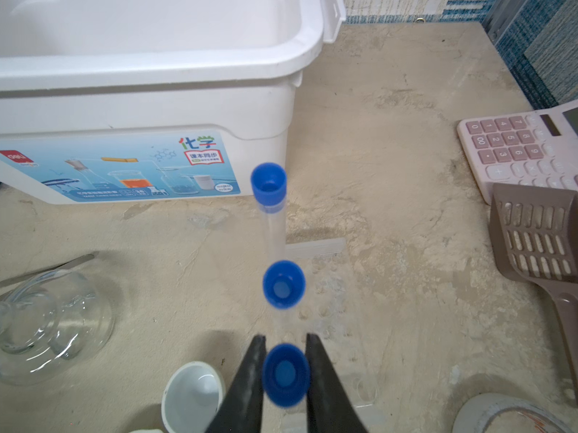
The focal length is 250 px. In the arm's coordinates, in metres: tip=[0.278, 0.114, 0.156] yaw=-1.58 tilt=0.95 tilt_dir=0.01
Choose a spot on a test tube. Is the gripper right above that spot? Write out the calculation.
Test tube: at (285, 374)
Going straight down, the gripper lands at: (283, 353)
Error right in the image ≈ 0.001 m
Error up in the image ≈ -0.005 m
Image right, in the arm's axes = (cos(yaw), sin(yaw)) = (cos(-1.58), sin(-1.58)) = (-0.009, -1.000)
Image up, in the arm's axes = (-sin(yaw), cos(yaw)) = (1.000, -0.009)
Move = error right · image right + error up · image up = 0.001 · (-0.009, -1.000) + (-0.005) · (1.000, -0.009) = (-0.005, -0.001) m
Target = tip + move = (0.278, 0.114) + (-0.005, -0.001) = (0.273, 0.113) m
Length of the move = √((-0.005)² + (-0.001)²) = 0.005 m
Lined up (within 0.02 m)? 0.005 < 0.02, so yes
